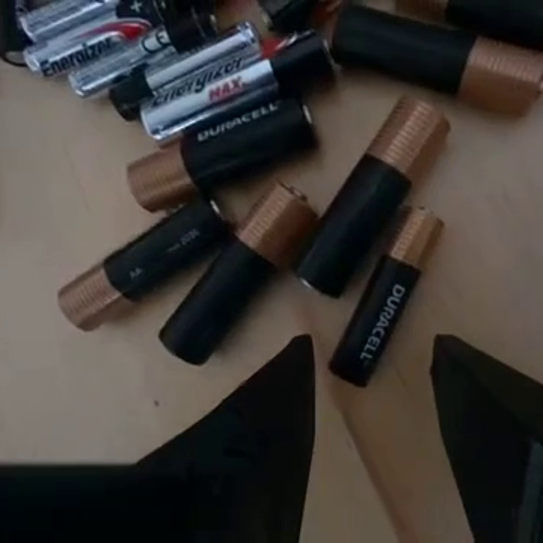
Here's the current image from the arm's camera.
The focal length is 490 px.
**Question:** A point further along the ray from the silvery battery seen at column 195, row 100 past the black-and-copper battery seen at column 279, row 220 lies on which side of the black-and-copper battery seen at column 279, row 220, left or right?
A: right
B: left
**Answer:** A

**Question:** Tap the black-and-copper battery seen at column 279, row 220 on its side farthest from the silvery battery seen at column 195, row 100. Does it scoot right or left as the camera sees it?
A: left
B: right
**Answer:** A

